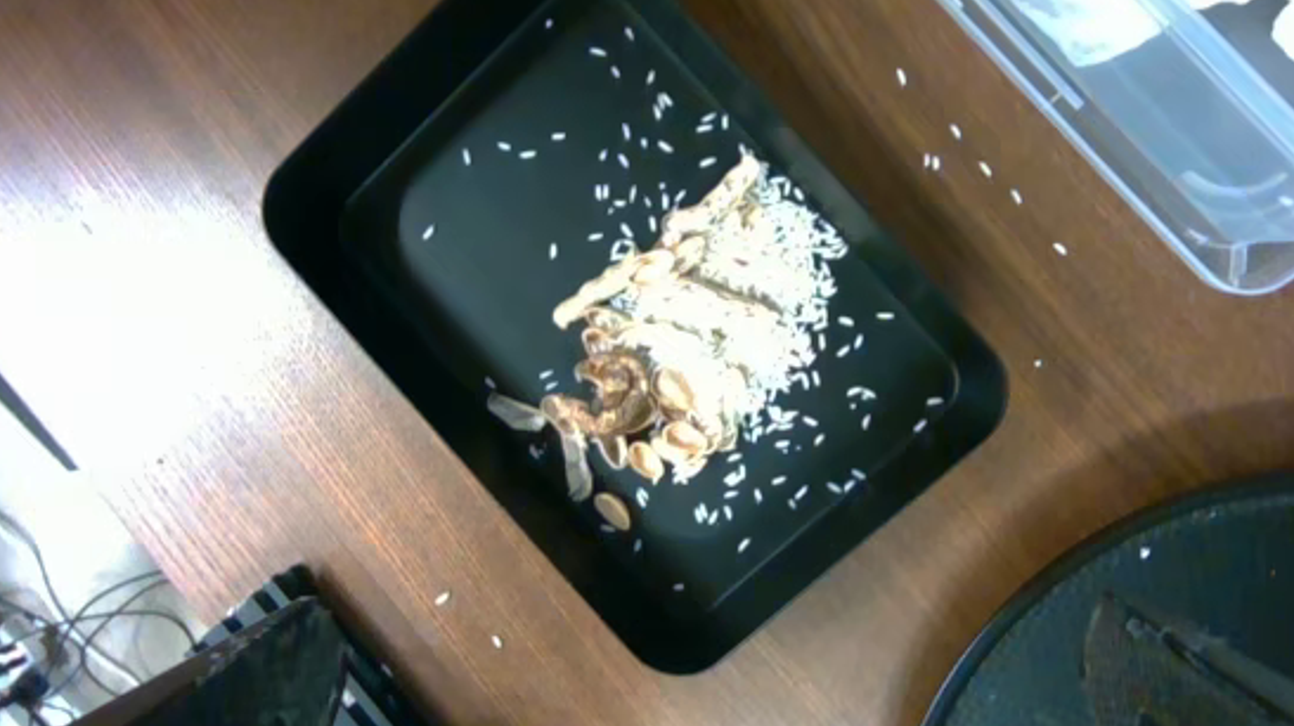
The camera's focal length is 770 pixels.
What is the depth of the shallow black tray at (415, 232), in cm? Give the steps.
True size ≈ 27.3 cm
Edges: (403, 46), (850, 544)
Size in the image = √((850 - 403)² + (544 - 46)²) = 669 px
Depth = focal length × true size / size in the image = 770 × 27.3 / 669 = 31.4 cm
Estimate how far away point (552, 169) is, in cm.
34.1
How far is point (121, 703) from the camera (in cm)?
6.7
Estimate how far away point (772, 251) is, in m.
0.333
